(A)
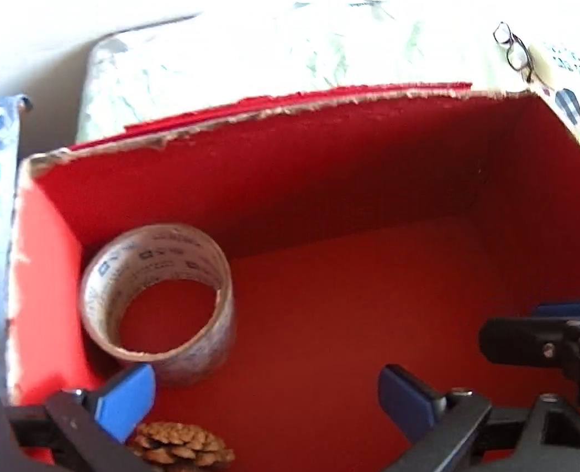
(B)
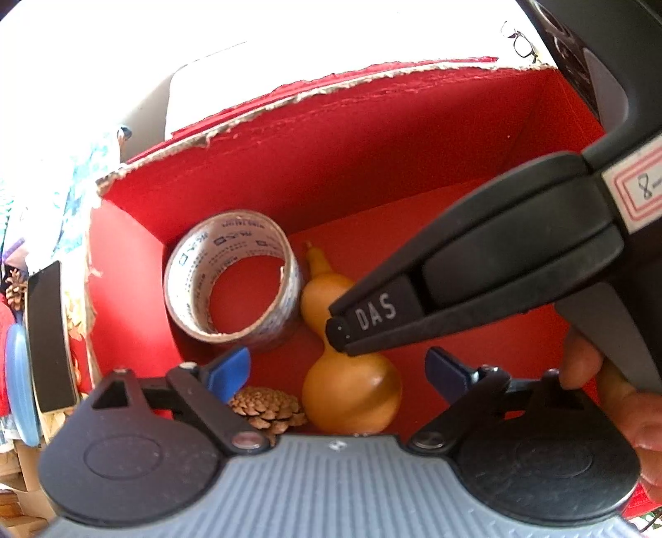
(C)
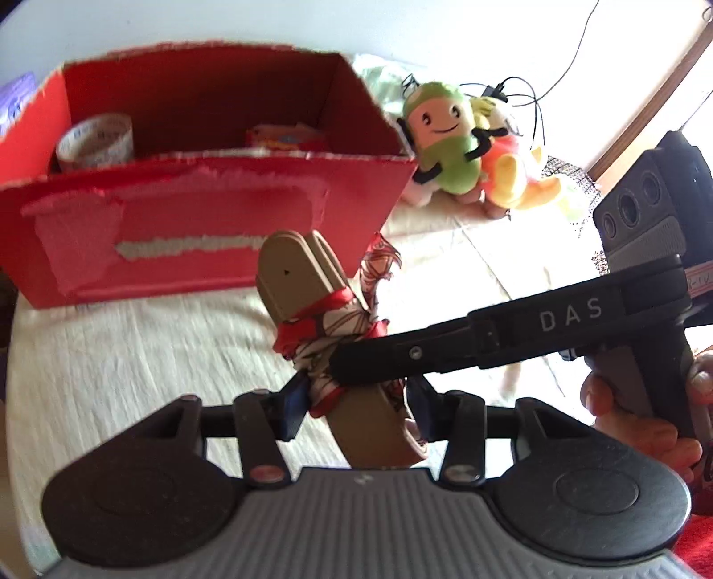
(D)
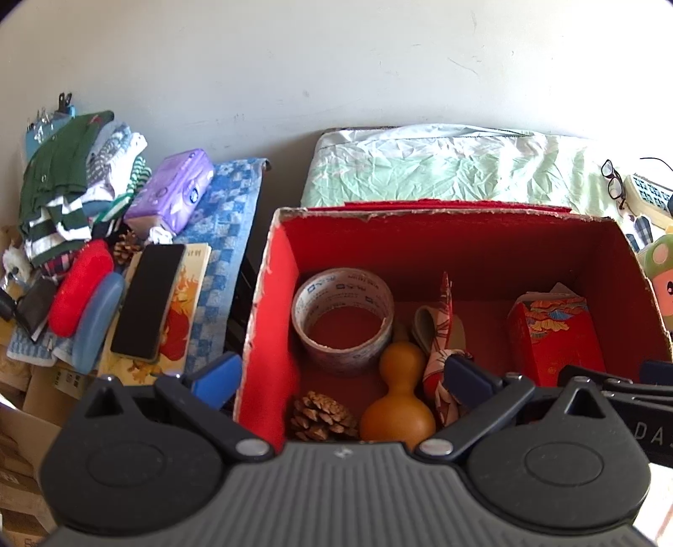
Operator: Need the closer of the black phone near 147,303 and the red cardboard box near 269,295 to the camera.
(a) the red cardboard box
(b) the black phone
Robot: (a)
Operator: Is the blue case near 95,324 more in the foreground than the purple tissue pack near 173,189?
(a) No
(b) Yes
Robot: (b)
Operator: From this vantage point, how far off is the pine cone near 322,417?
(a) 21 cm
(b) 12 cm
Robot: (a)
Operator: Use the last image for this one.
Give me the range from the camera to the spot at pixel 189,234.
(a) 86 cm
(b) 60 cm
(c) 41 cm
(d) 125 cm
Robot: (c)
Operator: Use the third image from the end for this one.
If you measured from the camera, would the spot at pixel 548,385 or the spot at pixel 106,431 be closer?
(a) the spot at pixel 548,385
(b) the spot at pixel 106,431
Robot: (b)
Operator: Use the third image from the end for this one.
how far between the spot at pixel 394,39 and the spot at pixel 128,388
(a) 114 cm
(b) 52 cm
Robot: (b)
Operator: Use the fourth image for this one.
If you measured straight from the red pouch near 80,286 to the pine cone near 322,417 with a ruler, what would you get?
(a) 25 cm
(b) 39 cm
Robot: (b)
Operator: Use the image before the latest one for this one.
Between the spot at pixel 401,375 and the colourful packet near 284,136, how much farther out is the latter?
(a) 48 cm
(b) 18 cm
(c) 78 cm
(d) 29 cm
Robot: (b)
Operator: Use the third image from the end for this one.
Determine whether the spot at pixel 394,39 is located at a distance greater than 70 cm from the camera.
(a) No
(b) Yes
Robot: (a)
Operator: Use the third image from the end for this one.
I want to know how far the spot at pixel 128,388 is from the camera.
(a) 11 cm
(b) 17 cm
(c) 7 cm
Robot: (c)
